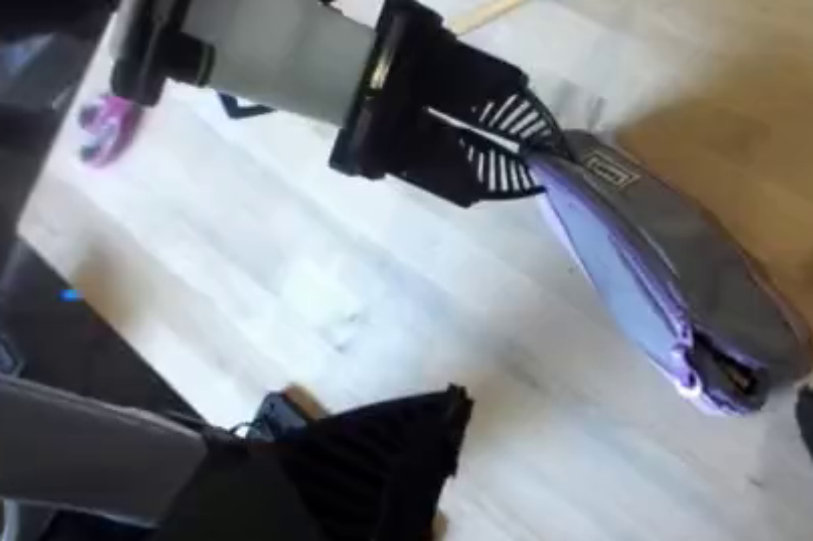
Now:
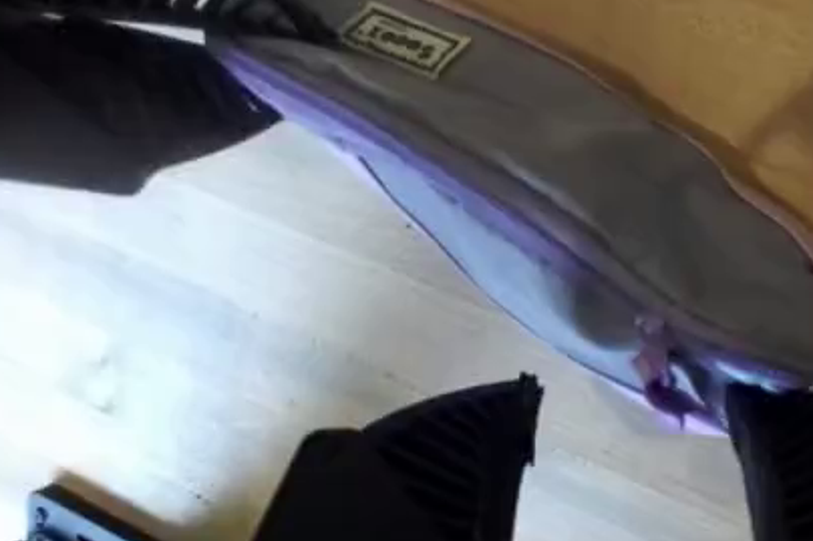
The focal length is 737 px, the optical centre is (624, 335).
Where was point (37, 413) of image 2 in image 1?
[293, 343]
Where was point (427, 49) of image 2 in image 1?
[617, 177]
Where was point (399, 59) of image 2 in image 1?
[603, 179]
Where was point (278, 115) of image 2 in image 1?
[544, 189]
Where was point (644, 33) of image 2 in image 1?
[731, 194]
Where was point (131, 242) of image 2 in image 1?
[400, 250]
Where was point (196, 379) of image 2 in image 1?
[407, 339]
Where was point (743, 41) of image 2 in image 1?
[781, 208]
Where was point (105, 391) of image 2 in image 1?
[345, 336]
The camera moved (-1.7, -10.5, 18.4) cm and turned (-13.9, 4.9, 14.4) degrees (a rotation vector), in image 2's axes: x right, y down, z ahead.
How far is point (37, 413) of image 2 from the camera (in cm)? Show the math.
Same point in image 1: (293, 343)
Lens distortion: small
With the camera's turn undone = (293, 343) rotated by (13.9, -4.9, -14.4) degrees = (200, 256)
Parallax in x = 200 − 37 = 163 px
Pixels from centre = 200 − 624 = -424 px
Depth = (focal length × move right − pixels from centre × move ahead) / parallax = (737 × (-1.7) − (-424) × 18.4) / 163 = (-1252.9 − (-7801.6)) / 163 = 6548.7 / 163 = 40.2 cm
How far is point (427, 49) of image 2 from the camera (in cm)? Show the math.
Same point in image 1: (617, 177)
Lens distortion: small
With the camera's turn undone = (617, 177) rotated by (13.9, -4.9, -14.4) degrees = (484, -8)
Parallax in x = 484 − 427 = 57 px
Pixels from centre = 484 − 624 = -140 px
Depth = (focal length × move right − pixels from centre × move ahead) / parallax = (737 × (-1.7) − (-140) × 18.4) / 57 = (-1252.9 − (-2576)) / 57 = 1323.1 / 57 = 23.2 cm
